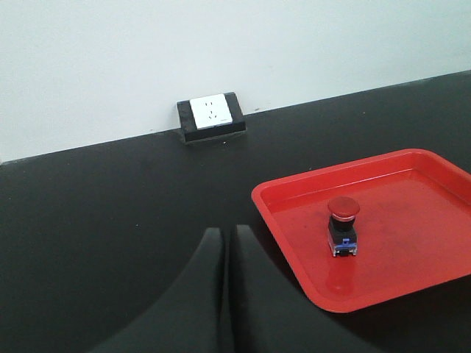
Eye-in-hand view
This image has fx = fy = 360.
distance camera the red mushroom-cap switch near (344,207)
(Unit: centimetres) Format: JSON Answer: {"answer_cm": 45.4}
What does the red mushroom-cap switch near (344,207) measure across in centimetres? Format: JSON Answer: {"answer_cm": 3.7}
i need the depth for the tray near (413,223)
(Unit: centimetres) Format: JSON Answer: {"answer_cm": 52.2}
